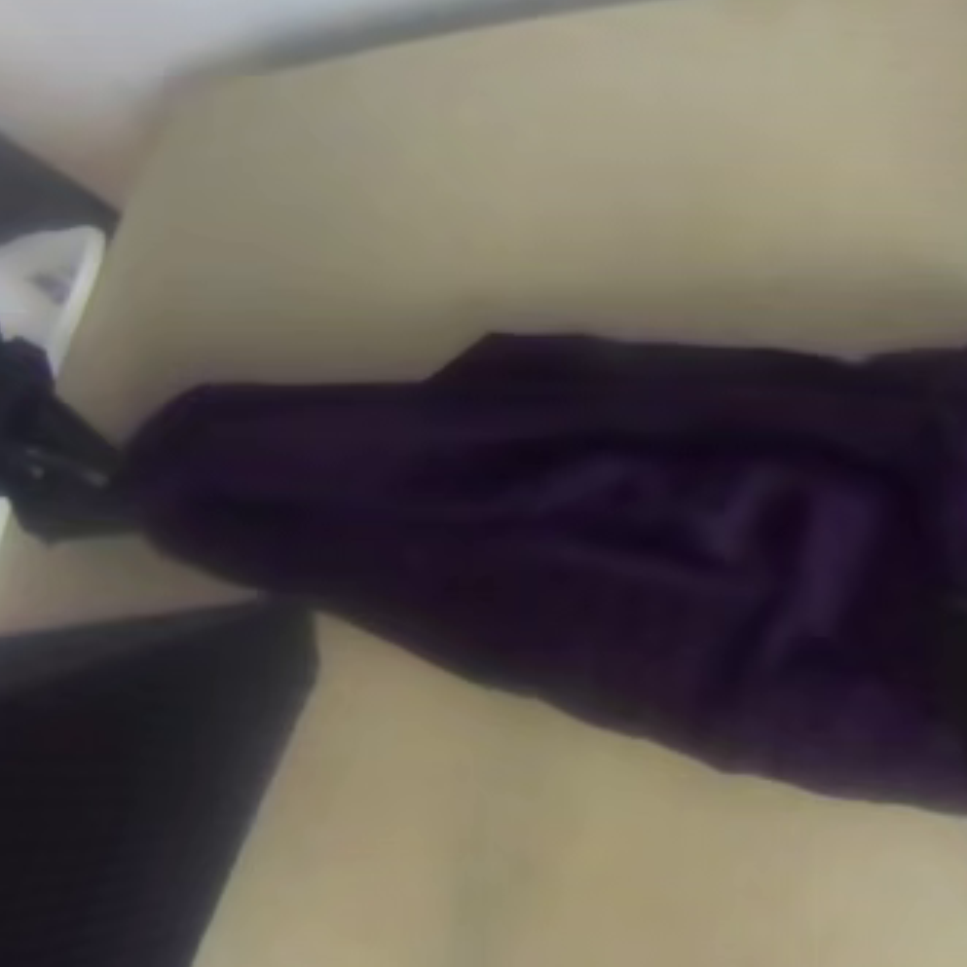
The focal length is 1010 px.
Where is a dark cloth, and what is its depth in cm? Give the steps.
Position in the image: (664, 533)
Endpoints: (689, 350), (698, 756)
Size in the image = sqrt((698 - 689)**2 + (756 - 350)**2) = 406 px
True size ~ 16.9 cm
Distance = focal length * true size / size in the image = 1010 * 16.9 / 406 = 42.0 cm
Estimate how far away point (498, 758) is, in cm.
41.7
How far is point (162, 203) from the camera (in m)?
0.790
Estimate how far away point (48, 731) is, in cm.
5.9
